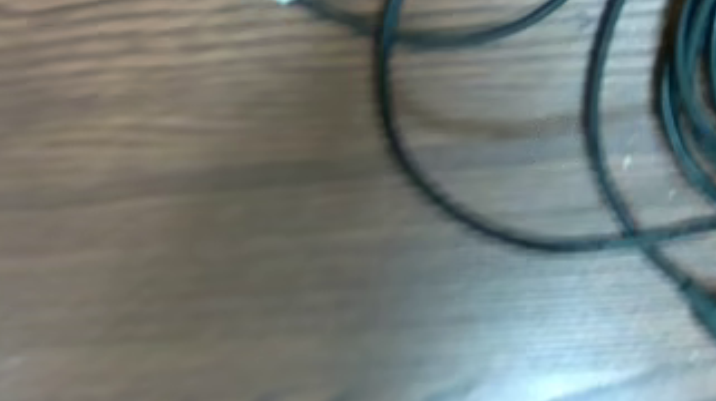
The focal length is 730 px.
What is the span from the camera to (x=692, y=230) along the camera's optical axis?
0.789ft

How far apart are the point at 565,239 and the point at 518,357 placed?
5.0 centimetres

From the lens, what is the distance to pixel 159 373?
289mm

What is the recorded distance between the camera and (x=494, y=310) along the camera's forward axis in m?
0.261

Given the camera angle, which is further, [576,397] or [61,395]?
[61,395]

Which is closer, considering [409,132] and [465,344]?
[409,132]

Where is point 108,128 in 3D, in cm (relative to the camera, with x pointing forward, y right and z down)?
(26.2, -8.4, -2.5)

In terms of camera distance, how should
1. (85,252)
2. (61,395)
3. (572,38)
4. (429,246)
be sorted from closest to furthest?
(572,38), (429,246), (85,252), (61,395)

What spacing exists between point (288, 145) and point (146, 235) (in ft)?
0.208

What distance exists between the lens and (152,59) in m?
0.252

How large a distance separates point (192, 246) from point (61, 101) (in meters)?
0.066

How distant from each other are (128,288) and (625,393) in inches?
7.49

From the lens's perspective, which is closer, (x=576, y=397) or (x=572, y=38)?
(x=572, y=38)

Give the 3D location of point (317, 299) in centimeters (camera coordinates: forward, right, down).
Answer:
(27.0, -1.4, 3.7)

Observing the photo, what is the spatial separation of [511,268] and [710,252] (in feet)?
0.232

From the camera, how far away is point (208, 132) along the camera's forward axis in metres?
0.257

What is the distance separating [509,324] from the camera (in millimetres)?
261

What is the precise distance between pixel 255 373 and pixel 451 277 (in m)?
0.085

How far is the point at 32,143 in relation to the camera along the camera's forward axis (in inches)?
10.56

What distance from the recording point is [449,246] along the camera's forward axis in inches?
10.08

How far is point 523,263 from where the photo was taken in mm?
254

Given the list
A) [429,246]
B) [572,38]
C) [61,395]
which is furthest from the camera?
[61,395]

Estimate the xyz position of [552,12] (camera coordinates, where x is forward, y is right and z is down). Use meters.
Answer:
(0.227, 0.062, -0.060)
